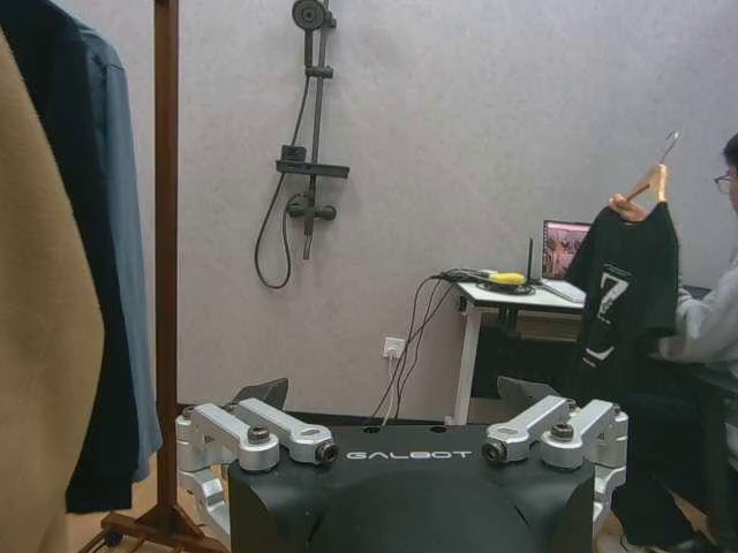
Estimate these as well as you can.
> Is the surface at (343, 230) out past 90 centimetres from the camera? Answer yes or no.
yes
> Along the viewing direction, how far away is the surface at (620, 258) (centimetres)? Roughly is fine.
approx. 101 centimetres
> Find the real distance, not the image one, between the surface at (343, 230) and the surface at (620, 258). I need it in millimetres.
approx. 1052 millimetres
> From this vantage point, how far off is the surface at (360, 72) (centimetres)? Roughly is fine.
approx. 170 centimetres
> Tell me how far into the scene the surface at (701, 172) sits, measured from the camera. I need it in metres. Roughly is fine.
approx. 1.81 metres
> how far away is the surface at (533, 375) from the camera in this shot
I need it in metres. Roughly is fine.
approx. 1.68 metres
